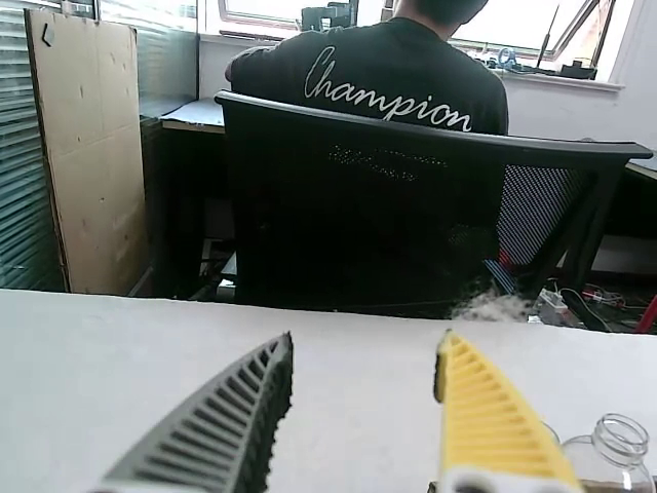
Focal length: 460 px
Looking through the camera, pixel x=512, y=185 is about 529 millimeters away.
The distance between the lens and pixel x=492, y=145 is 459 millimeters.
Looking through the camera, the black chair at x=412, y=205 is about 550 millimeters away.
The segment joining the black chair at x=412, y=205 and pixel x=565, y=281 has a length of 1889 millimeters.
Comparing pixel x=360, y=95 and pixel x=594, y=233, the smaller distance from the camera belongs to pixel x=360, y=95.
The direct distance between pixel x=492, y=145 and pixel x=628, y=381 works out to 248 millimeters.
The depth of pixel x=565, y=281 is 2145 millimeters.
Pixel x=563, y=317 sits 1934 millimeters from the camera.
